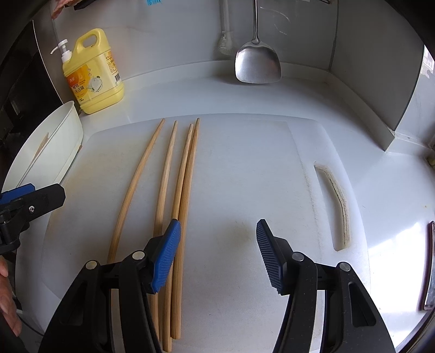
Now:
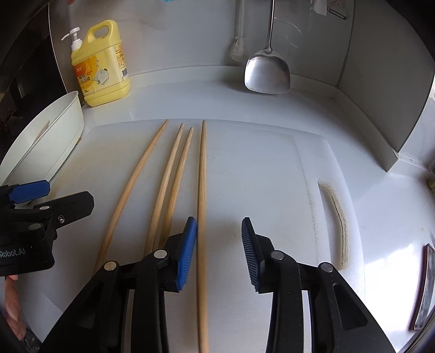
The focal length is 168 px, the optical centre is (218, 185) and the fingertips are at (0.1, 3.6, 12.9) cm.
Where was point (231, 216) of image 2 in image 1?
[232, 211]
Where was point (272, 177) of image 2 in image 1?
[269, 165]
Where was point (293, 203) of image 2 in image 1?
[291, 187]
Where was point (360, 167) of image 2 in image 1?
[357, 148]
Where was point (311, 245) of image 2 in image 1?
[311, 228]
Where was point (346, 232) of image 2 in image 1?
[346, 212]
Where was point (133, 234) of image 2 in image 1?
[140, 231]
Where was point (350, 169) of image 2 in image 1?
[346, 150]
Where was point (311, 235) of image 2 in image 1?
[311, 217]
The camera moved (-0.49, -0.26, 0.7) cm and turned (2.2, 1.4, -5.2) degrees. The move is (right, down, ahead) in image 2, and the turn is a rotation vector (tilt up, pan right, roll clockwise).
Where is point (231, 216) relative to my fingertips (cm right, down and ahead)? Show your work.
In image 1: (232, 211)
Lens distortion: small
Corrected for the turn = (232, 211) rotated by (-2.2, -1.4, 5.2) degrees = (225, 219)
Shift in x = 225 - 231 = -6 px, too small to triangulate
Estimated depth ≈ 13.6 cm
Right of the camera = (x - centre x) * depth / focal length = (231 - 218) * 13.6 / 168 = 1.1 cm
Down from the camera = (y - centre y) * depth / focal length = (216 - 185) * 13.6 / 168 = 2.5 cm
From the fingertips = (right, down, depth) - fingertips = (1.1, 2.5, 13.6) - (0.1, 3.6, 12.9) = (1.0, -1.1, 0.7) cm
If I closed now, would that point be between the fingertips? maybe
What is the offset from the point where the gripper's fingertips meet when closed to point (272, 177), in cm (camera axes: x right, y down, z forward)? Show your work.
In image 1: (269, 165)
Lens distortion: small
Corrected for the turn = (269, 165) rotated by (-2.2, -1.4, 5.2) degrees = (266, 176)
Shift in x = 266 - 272 = -6 px, too small to triangulate
Estimated depth ≈ 15.9 cm
Right of the camera ≈ 5.3 cm
Down from the camera ≈ -0.7 cm
From the fingertips = (right, down, depth) - fingertips = (5.3, -0.7, 15.9) - (0.1, 3.6, 12.9) = (5.2, -4.3, 3.0) cm
If I closed now, would that point be between the fingertips? no
